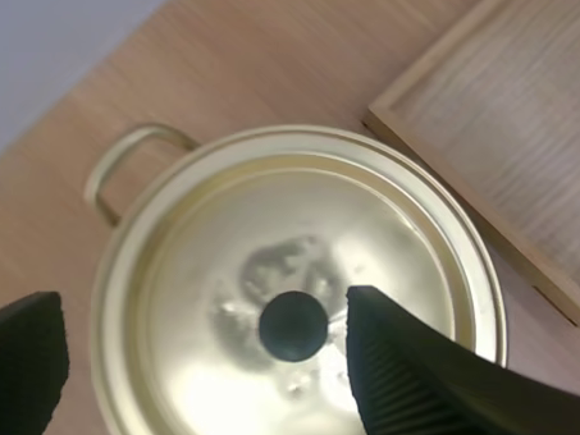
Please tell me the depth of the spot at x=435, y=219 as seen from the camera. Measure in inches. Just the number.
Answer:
8.5
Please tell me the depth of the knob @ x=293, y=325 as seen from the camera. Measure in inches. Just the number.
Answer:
7.3
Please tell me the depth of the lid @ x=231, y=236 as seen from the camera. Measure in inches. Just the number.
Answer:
8.8
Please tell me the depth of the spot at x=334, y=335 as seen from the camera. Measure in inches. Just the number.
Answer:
8.1
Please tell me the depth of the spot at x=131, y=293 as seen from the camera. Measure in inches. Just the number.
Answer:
8.7
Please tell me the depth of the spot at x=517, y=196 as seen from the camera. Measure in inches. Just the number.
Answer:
11.0
